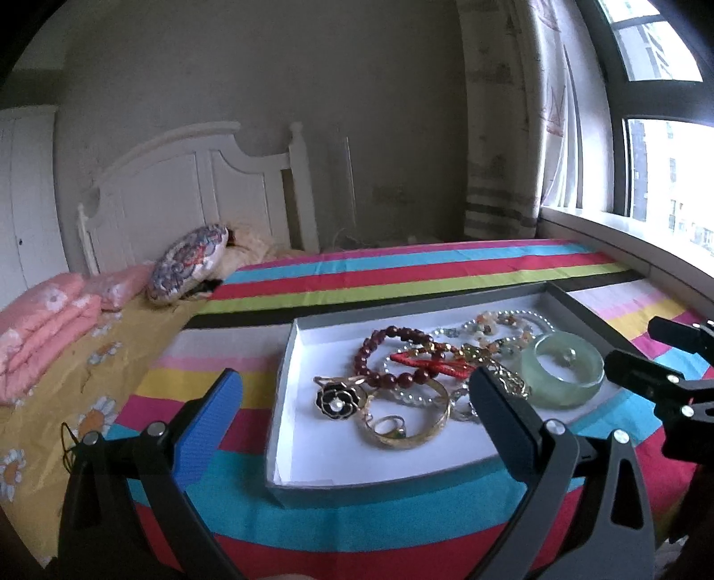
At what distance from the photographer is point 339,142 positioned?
3.325 ft

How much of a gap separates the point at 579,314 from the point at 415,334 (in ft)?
0.598

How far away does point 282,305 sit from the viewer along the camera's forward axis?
0.363m

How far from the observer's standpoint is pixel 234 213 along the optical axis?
110.1cm

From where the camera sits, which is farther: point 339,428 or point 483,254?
point 483,254

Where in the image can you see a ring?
(390, 425)

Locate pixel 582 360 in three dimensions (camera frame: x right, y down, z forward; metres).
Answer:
(0.196, 0.057, 0.172)

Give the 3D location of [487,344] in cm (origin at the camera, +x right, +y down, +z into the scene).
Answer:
(11.6, 4.5, 21.9)

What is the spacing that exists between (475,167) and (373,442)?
3.203 ft

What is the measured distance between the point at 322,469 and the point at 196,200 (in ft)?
4.214

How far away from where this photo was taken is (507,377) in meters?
0.182

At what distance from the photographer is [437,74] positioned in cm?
88.3

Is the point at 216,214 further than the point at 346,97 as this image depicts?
Yes

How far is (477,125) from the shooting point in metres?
0.778

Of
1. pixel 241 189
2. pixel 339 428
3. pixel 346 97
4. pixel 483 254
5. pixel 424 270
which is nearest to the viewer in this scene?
pixel 339 428

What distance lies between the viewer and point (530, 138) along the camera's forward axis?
1.820ft

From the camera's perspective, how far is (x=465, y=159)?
41.08 inches

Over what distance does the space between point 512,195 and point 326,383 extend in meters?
0.871
